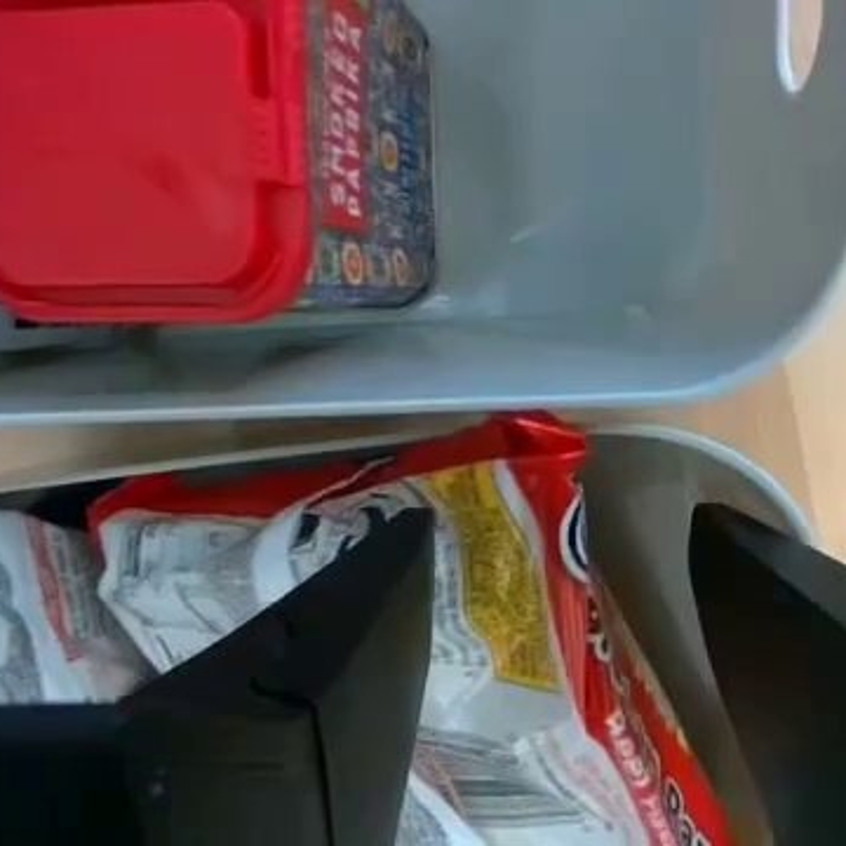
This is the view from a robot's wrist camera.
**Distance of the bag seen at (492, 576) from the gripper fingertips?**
Roughly 13 millimeters

